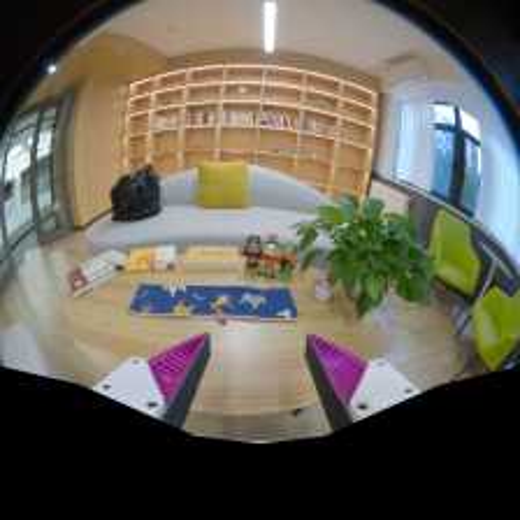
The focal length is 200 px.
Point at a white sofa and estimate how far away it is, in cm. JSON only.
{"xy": [198, 224], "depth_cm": 119.5}
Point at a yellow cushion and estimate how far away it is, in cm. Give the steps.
Position in the image: (224, 186)
Edge pixels: (200, 185), (247, 185)
Size in the image = 247 - 200 = 47 px
Real size ~ 35.5 cm
Depth = focal length * real size / size in the image = 200 * 35.5 / 47 = 151.1 cm
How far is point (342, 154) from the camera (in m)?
2.62
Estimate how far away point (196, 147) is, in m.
2.56
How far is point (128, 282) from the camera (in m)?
0.59
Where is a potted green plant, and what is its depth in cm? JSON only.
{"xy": [360, 244], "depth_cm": 47.6}
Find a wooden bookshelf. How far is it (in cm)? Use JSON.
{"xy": [251, 121], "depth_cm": 239.4}
